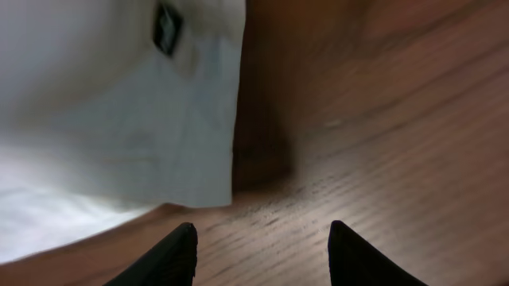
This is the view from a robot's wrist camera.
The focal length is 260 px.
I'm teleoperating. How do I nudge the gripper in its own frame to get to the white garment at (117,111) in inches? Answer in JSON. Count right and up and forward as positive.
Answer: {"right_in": -2.4, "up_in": 1.4, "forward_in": 1.5}
